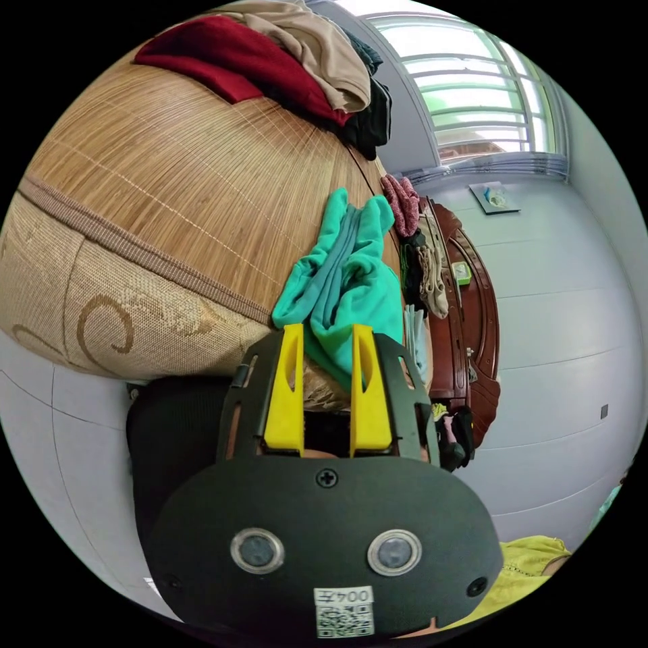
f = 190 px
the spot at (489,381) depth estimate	40 in
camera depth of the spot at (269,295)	7 in
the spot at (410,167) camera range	64 in
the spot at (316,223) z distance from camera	11 in
